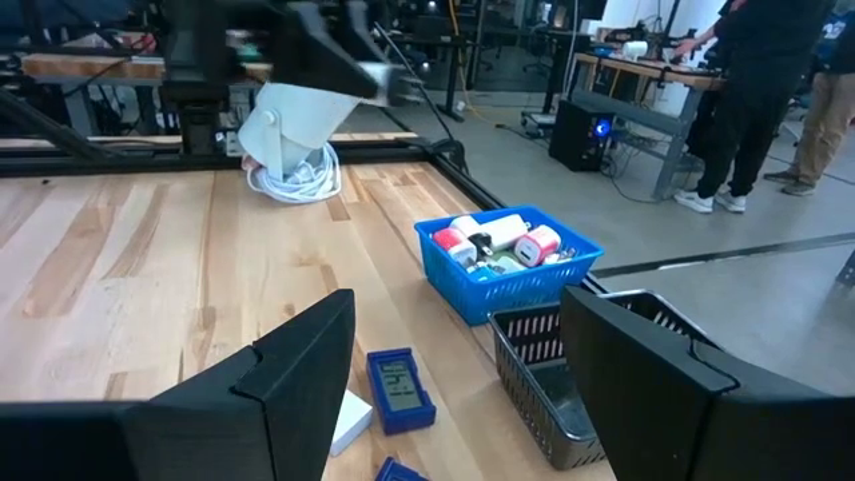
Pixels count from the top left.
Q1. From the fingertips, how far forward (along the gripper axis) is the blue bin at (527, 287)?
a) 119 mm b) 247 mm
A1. b

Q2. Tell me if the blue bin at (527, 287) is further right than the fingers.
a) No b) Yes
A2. b

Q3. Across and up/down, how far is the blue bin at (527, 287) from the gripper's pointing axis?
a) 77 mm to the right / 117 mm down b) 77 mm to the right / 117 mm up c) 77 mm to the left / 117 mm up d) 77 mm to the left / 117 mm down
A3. a

